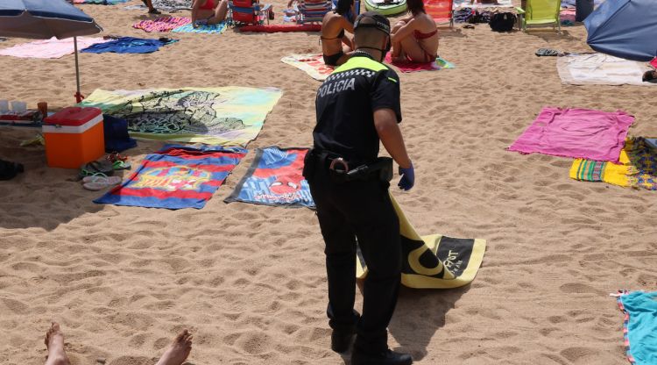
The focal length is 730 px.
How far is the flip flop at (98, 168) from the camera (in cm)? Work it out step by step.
Endpoints: (79, 171), (113, 168)
Actual size ≈ 29.5 cm
Size in the image = sqrt((113 - 79)^2 + (171 - 168)^2) = 34 px
Distance from the camera = focal length * actual size / size in the image = 730 * 29.5 / 34 = 633.4 cm
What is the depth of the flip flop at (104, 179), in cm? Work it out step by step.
Endpoints: (82, 178), (121, 179)
Actual size ≈ 32.9 cm
Size in the image = sqrt((121 - 82)^2 + (179 - 178)^2) = 39 px
Distance from the camera = focal length * actual size / size in the image = 730 * 32.9 / 39 = 615.8 cm
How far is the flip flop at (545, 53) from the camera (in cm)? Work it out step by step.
Endpoints: (534, 52), (558, 52)
Actual size ≈ 33.7 cm
Size in the image = 558 - 534 = 24 px
Distance from the camera = focal length * actual size / size in the image = 730 * 33.7 / 24 = 1025.0 cm
